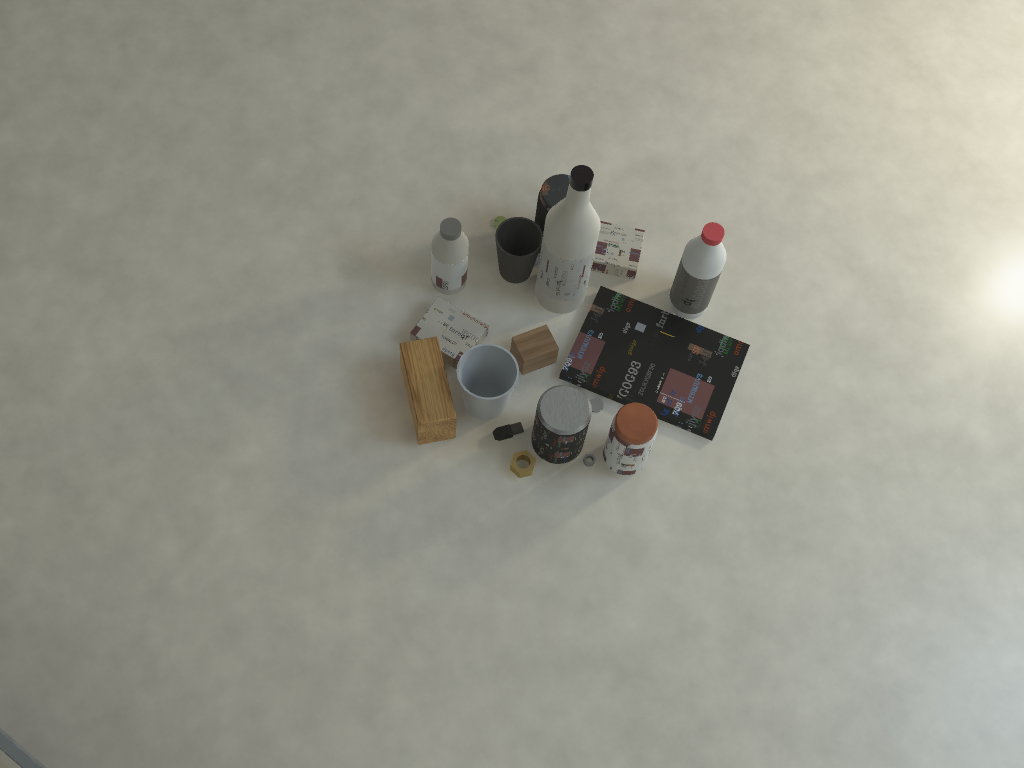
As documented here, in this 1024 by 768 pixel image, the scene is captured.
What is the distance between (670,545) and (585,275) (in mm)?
398

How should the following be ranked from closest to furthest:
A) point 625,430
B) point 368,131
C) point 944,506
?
1. point 625,430
2. point 944,506
3. point 368,131

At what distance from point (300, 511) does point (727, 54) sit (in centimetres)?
104.6

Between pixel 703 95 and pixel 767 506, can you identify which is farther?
pixel 703 95

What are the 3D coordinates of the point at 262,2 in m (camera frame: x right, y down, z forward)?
(-0.413, -0.631, 2.153)

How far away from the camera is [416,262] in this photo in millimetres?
1952

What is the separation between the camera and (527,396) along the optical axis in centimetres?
186.6

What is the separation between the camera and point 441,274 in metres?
1.88

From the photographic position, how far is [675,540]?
1.78m

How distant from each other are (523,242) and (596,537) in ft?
1.50

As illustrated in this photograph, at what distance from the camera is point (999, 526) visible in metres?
1.82

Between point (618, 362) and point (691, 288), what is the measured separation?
14.9 centimetres

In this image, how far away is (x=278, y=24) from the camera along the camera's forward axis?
2134mm

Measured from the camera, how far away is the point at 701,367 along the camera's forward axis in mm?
1887

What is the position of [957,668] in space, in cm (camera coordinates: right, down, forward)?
(59.2, 37.8, 172.9)

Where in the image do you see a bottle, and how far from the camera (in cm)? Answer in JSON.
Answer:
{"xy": [568, 246], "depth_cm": 176.2}

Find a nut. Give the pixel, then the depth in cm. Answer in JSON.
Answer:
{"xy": [521, 471], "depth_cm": 179.6}

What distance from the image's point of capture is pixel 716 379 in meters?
1.88

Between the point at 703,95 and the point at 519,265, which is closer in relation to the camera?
the point at 519,265
